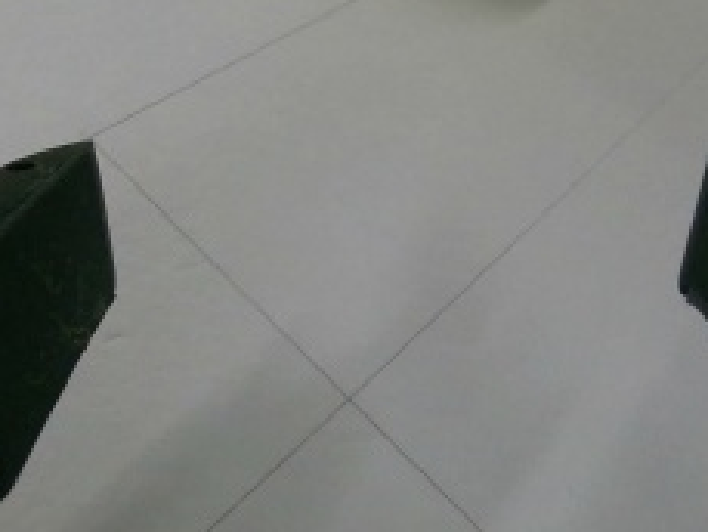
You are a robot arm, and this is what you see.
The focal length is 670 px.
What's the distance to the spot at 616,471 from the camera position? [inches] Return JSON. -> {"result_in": 5.4}
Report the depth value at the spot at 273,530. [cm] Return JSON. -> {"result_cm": 12.2}
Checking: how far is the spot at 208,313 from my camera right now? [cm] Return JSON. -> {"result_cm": 14.3}
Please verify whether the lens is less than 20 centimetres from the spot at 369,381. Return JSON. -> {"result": true}
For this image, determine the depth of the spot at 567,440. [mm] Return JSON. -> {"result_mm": 140}
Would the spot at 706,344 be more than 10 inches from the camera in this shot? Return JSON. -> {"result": false}
